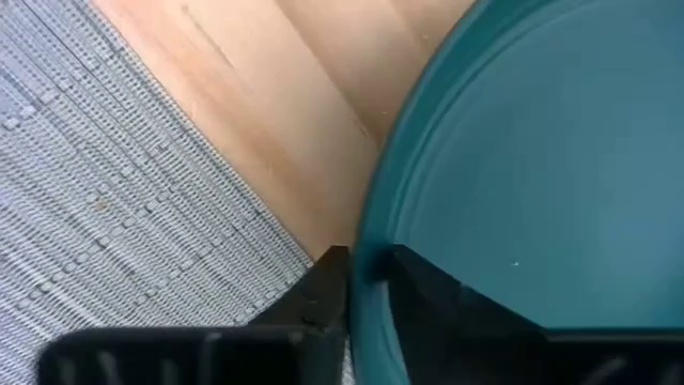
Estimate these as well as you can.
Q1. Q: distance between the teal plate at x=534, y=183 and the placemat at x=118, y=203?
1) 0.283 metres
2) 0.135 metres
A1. 2)

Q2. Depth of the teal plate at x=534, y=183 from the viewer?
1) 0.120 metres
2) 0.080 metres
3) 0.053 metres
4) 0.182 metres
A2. 1)

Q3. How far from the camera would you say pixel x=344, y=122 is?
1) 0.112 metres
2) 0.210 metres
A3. 1)

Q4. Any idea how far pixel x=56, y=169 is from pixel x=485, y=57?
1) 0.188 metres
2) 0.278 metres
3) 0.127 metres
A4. 3)

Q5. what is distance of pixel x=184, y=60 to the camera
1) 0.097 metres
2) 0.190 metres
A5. 1)

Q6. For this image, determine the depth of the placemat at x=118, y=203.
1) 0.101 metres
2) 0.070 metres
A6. 1)

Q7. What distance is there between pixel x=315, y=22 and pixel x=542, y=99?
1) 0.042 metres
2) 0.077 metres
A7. 2)

